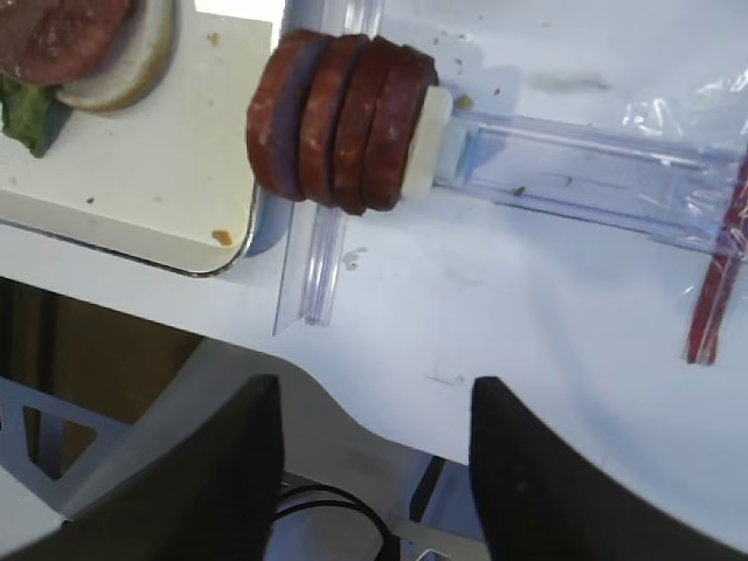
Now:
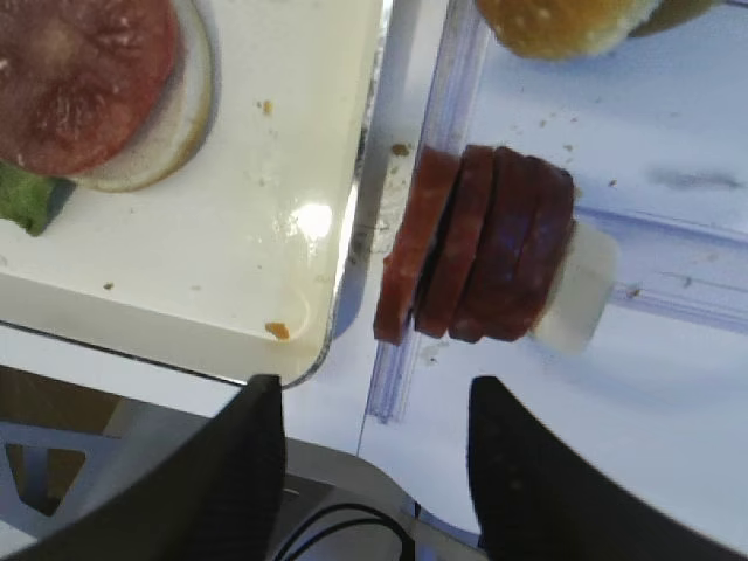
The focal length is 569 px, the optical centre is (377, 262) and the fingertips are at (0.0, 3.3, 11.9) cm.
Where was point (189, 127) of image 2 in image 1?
[150, 51]
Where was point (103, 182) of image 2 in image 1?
[84, 100]
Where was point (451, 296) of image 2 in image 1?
[317, 144]
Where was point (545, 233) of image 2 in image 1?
[397, 90]
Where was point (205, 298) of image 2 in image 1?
[165, 209]
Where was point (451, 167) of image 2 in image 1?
[318, 35]
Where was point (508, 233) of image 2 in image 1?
[365, 90]
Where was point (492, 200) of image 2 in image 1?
[355, 66]
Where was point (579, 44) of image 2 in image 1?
out of view
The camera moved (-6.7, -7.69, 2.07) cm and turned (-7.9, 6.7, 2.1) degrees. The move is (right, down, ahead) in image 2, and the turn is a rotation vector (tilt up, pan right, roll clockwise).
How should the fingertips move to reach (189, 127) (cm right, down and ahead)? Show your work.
Match in image 1: (150, 51)
Lens distortion: small
Corrected for the turn = (150, 51) rotated by (7.9, -6.7, -2.1) degrees = (40, -49)
Parallax in y = -49 - 127 = -176 px
Pixels from centre = -49 - 262 = -311 px
Depth = (focal length * move down - pixels from centre * move ahead) / parallax = (569 * (-7.69) - (-311) * 2.07) / (-176) = (-4375.61 - (-643.77)) / (-176) = -3731.84 / (-176) = 21.2 cm
Right of the camera = (x - centre x) * depth / focal length = (189 - 377) * 21.2 / 569 = -7.0 cm
Down from the camera = (y - centre y) * depth / focal length = (127 - 262) * 21.2 / 569 = -5.0 cm
Offset = (right, down, depth) - fingertips = (-7.0, -5.0, 21.2) - (0.0, 3.3, 11.9) = (-7.0, -8.3, 9.3) cm
Is that point where the fingertips would close? no
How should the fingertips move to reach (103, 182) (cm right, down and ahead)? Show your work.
Match in image 1: (84, 100)
Lens distortion: small
Corrected for the turn = (84, 100) rotated by (7.9, -6.7, -2.1) degrees = (-33, 9)
Parallax in y = 9 - 182 = -173 px
Pixels from centre = 9 - 262 = -253 px
Depth = (focal length * move down - pixels from centre * move ahead) / parallax = (569 * (-7.69) - (-253) * 2.07) / (-173) = (-4375.61 - (-523.71)) / (-173) = -3851.9 / (-173) = 22.3 cm
Right of the camera = (x - centre x) * depth / focal length = (103 - 377) * 22.3 / 569 = -10.7 cm
Down from the camera = (y - centre y) * depth / focal length = (182 - 262) * 22.3 / 569 = -3.1 cm
Offset = (right, down, depth) - fingertips = (-10.7, -3.1, 22.3) - (0.0, 3.3, 11.9) = (-10.7, -6.4, 10.4) cm
Is that point where the fingertips would close? no
